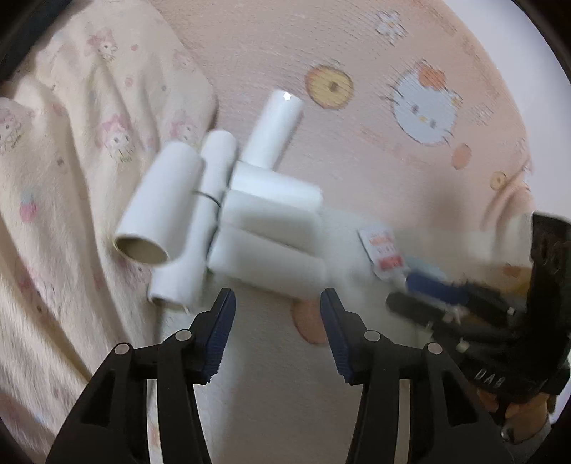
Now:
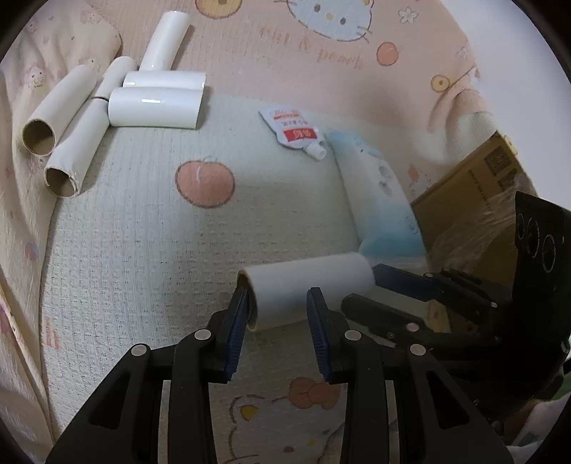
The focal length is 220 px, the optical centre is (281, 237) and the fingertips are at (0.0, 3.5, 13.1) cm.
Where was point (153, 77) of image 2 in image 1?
[266, 181]
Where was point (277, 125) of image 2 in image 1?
[374, 251]
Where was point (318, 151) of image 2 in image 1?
[402, 282]
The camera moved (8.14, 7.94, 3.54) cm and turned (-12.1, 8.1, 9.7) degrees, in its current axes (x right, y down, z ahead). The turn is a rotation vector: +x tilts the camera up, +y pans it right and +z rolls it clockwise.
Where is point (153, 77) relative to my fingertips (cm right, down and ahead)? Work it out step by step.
In image 1: (266, 181)
Lens distortion: too large to triangulate
Estimated depth: about 16.0 cm
Right of the camera: about -13.9 cm
Down from the camera: about -17.4 cm
From the fingertips = (right, down, depth) - fingertips = (-13.9, -17.4, 16.0) - (0.0, 3.5, 13.1) = (-13.9, -20.9, 2.9) cm
Would closing now pinch that exact spot? no
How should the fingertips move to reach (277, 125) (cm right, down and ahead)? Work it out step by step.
In image 1: (374, 251)
Lens distortion: too large to triangulate
Estimated depth: about 23.8 cm
Right of the camera: about -0.4 cm
Down from the camera: about -13.4 cm
From the fingertips = (right, down, depth) - fingertips = (-0.4, -13.4, 23.8) - (0.0, 3.5, 13.1) = (-0.4, -16.9, 10.7) cm
Would closing now pinch that exact spot? no
